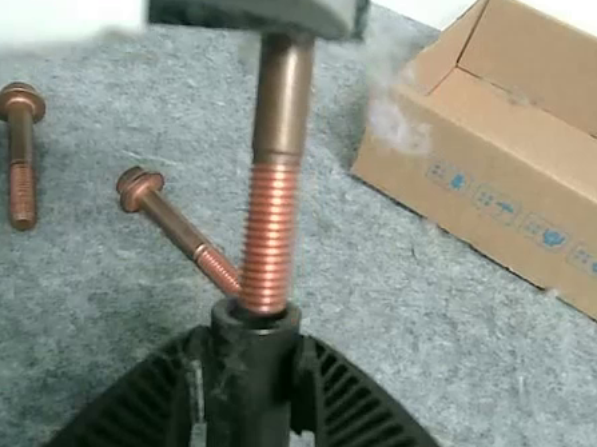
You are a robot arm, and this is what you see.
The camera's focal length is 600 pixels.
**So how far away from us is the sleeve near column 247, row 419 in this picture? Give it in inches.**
4.5

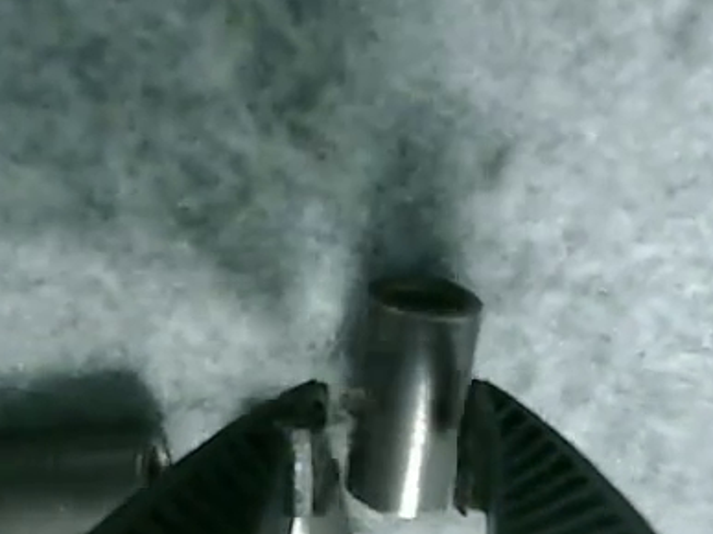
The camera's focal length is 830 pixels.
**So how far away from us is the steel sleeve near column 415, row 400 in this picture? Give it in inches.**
4.8

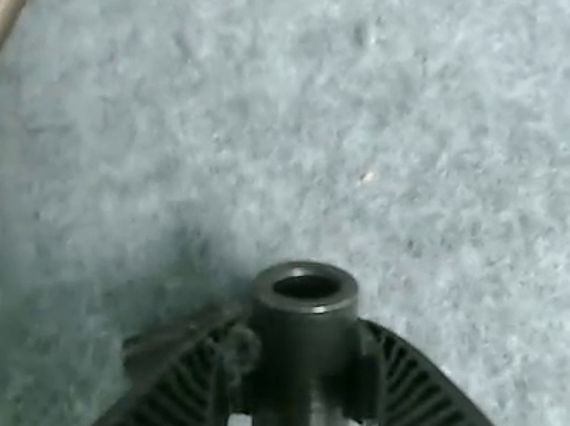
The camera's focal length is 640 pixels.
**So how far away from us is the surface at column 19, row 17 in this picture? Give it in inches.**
7.2

